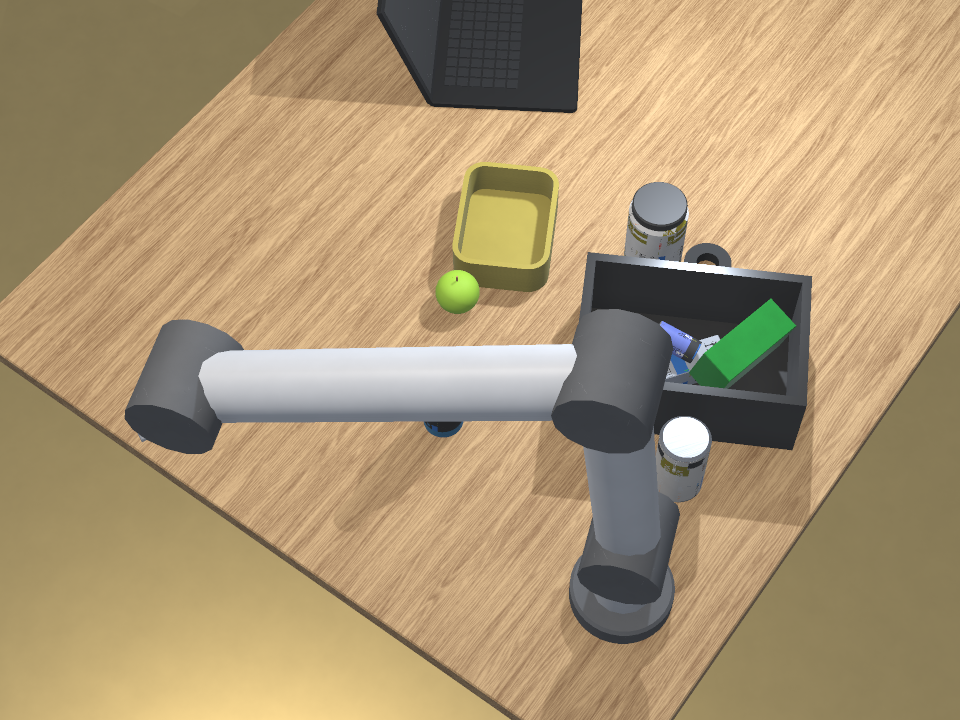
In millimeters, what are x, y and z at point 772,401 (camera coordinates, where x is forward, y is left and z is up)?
(2122, -372, -53)

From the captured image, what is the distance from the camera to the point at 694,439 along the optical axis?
2.093 meters

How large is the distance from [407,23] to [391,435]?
2.078 ft

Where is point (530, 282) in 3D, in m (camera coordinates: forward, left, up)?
(2.334, -0.071, 0.108)

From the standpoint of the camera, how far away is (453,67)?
255.2 centimetres

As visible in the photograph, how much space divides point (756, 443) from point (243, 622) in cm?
105.0

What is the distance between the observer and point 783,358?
2.291m

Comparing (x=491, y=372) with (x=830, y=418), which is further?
(x=830, y=418)

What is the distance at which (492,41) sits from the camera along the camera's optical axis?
2.577 m

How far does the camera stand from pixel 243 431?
7.359 feet

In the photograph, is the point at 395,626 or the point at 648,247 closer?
the point at 395,626

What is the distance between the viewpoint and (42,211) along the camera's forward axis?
10.811 feet

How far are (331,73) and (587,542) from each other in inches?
37.53

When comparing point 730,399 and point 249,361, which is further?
point 730,399

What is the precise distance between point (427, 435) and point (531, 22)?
2.421ft

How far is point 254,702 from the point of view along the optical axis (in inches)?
109.19

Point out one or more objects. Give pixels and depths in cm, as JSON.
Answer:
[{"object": "battery", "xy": [682, 343], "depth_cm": 221.8}, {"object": "bin", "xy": [506, 225], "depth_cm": 241.0}]

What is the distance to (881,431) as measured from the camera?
3.025 metres
